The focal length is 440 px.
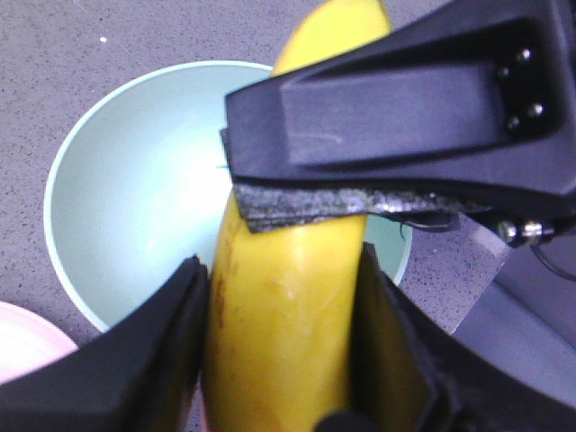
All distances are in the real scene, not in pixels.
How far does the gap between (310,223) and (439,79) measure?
4.4 centimetres

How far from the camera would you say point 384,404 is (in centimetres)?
8.8

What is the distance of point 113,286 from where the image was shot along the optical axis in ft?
0.811

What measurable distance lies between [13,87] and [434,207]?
15.15 inches

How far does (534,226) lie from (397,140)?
51 mm

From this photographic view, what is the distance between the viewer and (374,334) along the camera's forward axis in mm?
100

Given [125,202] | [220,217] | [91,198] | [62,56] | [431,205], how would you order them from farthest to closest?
[62,56], [220,217], [125,202], [91,198], [431,205]

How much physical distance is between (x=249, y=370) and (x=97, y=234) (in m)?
0.188

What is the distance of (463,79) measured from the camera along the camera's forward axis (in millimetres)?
99

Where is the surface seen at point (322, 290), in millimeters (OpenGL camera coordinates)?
(8, -22, -105)

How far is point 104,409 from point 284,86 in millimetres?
73

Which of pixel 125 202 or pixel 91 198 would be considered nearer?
pixel 91 198

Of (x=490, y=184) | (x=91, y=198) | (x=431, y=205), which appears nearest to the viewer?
(x=490, y=184)

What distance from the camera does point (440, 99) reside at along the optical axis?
9.8 centimetres

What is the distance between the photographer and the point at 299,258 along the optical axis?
0.103 meters

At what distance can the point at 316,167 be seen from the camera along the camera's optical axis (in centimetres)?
9.9

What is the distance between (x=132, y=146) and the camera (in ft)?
0.949

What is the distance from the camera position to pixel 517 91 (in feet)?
0.314

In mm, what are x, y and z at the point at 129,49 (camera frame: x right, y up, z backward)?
(-150, 138, -418)

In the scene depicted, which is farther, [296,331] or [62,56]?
[62,56]

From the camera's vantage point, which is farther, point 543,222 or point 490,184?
point 543,222

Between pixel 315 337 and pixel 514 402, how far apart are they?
0.046 meters

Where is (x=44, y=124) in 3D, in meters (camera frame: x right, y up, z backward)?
(-0.196, 0.057, -0.358)
